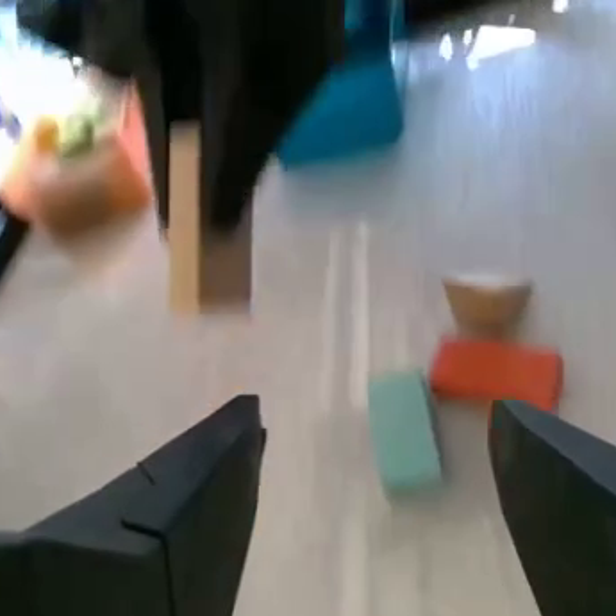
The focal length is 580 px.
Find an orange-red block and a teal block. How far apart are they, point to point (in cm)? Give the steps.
Orange-red block: pixel (486, 372), depth: about 28.6 cm
Teal block: pixel (406, 454), depth: about 27.5 cm
Difference in the image plane: about 5.6 cm
Depth difference = 28.6 - 27.5 = 1.1 cm
Total distance = sqrt(difference in the image plane^2 + depth difference^2) = sqrt(5.6^2 + 1.1^2) = 5.7 cm
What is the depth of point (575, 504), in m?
0.075
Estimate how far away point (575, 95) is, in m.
0.408
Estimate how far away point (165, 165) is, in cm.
19.5
